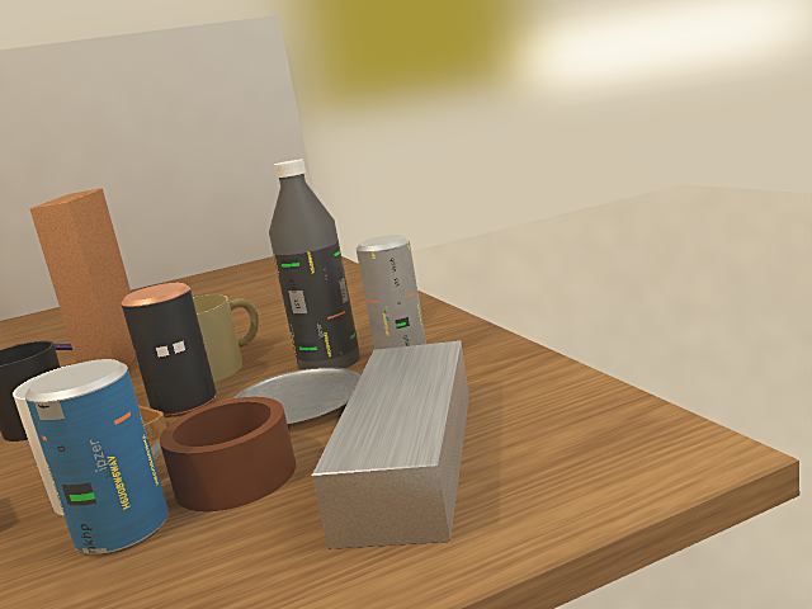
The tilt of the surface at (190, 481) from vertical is 0°.
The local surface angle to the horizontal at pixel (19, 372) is 88°.
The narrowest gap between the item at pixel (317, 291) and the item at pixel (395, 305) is 36 millimeters.
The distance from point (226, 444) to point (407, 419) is 135 millimeters.
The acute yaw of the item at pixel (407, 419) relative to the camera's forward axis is 11°.
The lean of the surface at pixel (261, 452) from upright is 0°.
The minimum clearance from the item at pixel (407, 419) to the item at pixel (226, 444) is 53 millimeters.
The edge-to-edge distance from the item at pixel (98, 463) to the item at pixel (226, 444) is 10 millimeters.
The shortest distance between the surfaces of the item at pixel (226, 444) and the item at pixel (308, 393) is 23 millimeters.
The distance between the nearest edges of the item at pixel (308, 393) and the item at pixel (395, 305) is 24 millimeters.
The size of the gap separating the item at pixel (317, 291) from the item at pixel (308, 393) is 5 millimeters.
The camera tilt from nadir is 74°.
